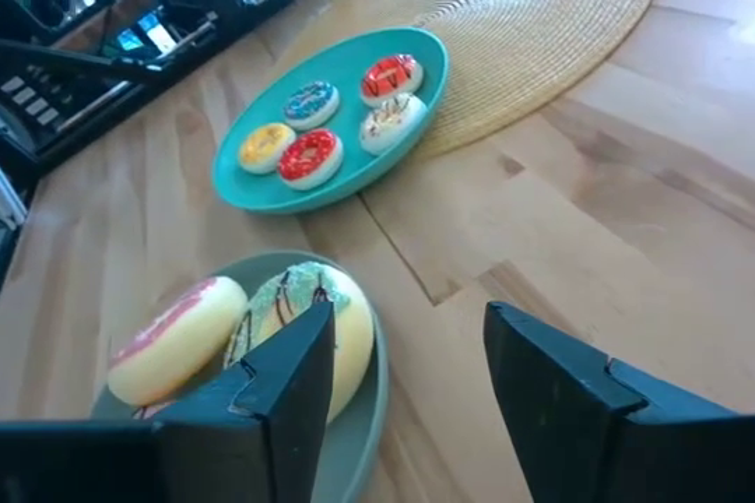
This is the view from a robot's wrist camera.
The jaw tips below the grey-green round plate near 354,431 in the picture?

no

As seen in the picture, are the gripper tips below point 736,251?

yes

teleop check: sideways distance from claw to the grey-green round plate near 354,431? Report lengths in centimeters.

2.0 cm to the left

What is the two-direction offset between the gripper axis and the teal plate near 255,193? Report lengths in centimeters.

10.4 cm to the left, 2.6 cm down

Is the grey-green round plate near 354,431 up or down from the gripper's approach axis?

down

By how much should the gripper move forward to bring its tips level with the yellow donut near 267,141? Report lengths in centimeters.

27.2 cm

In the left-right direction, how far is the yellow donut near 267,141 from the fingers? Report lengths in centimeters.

9.6 cm to the left

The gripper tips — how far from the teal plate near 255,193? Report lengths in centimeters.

27.2 cm

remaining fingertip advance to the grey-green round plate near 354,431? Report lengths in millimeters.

65 mm

